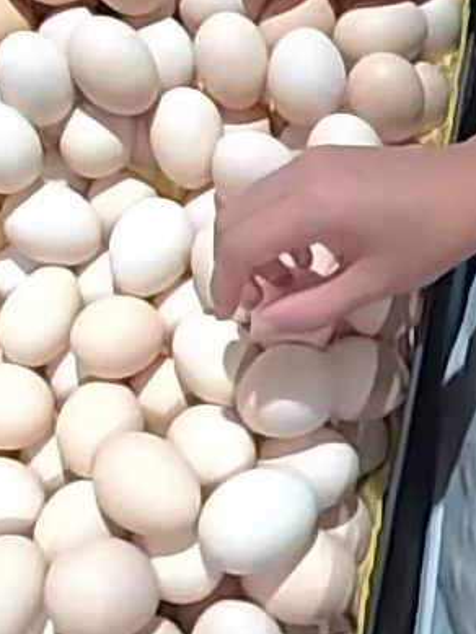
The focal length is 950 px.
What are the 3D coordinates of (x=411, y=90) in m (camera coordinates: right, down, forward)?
(0.095, -0.123, 0.502)

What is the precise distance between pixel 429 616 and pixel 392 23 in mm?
324

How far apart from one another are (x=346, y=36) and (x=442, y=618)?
1.024 ft

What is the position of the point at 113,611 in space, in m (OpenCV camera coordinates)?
(-0.052, 0.124, 0.423)

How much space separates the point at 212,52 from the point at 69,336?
172 mm

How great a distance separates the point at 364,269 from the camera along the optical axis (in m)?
0.386

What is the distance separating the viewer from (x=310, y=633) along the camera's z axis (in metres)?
0.469

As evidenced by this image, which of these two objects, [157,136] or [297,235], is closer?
[297,235]

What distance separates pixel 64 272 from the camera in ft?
1.690

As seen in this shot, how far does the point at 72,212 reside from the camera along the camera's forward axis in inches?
20.34

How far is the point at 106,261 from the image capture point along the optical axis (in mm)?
529

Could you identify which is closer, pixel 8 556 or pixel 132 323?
pixel 8 556

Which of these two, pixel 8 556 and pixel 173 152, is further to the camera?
pixel 173 152

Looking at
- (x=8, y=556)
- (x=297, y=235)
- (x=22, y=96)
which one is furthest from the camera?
(x=22, y=96)

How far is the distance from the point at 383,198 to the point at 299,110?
0.157 m

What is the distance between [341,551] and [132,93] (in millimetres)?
252

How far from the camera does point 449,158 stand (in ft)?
1.293

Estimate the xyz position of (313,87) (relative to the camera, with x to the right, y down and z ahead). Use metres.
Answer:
(0.042, -0.127, 0.511)

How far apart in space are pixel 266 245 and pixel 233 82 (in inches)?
6.71

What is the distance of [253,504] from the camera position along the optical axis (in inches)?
17.49

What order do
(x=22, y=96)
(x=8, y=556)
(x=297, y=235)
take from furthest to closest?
(x=22, y=96)
(x=8, y=556)
(x=297, y=235)

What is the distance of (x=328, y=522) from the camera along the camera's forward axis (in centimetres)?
48.4

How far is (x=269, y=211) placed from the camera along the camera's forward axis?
38.0cm
